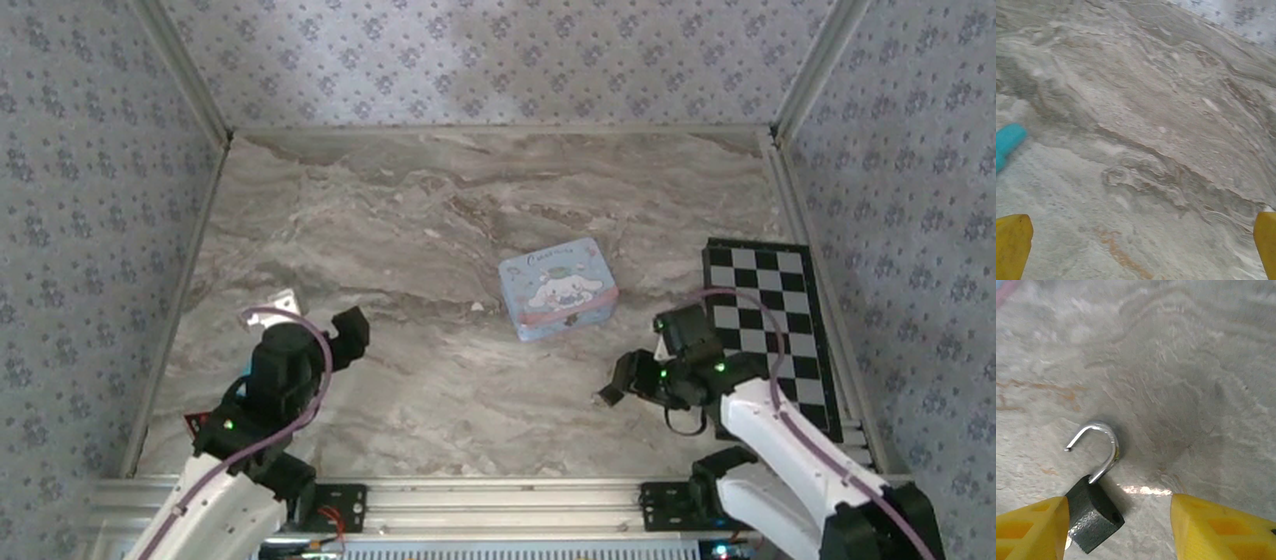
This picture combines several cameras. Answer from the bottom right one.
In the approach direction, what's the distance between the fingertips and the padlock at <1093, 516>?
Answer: Roughly 1.2 centimetres ahead of the tips.
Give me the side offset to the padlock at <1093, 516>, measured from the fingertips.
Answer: 1.3 centimetres left or so.
